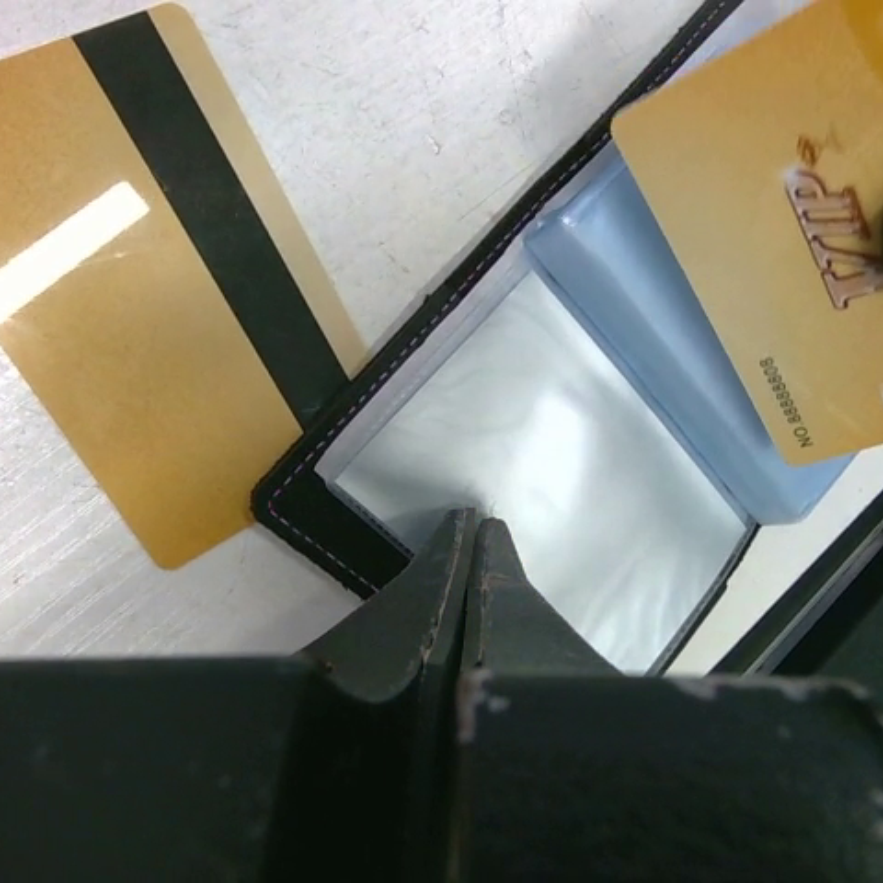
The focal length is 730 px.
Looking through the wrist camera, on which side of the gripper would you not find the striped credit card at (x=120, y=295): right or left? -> right
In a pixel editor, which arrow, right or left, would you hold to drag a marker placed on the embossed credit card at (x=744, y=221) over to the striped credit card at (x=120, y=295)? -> left
